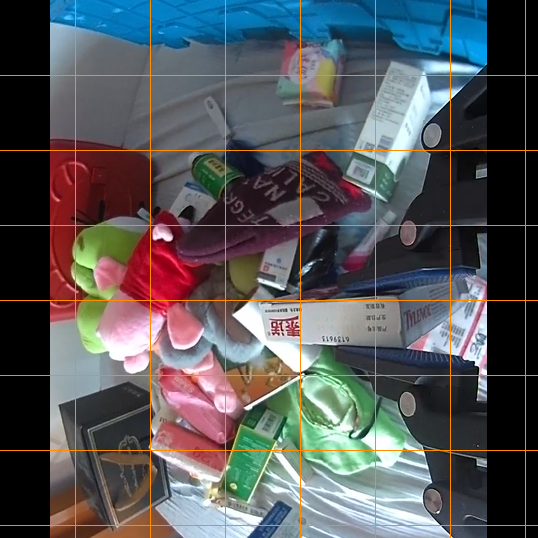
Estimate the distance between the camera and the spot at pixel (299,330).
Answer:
13.1 centimetres
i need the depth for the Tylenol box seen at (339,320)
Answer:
11.6 centimetres
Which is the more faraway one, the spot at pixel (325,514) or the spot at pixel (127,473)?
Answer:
the spot at pixel (127,473)
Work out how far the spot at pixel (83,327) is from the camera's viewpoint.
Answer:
40.7 centimetres
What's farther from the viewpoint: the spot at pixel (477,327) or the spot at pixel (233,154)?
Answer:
the spot at pixel (233,154)
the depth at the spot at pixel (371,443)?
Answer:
33.1 centimetres
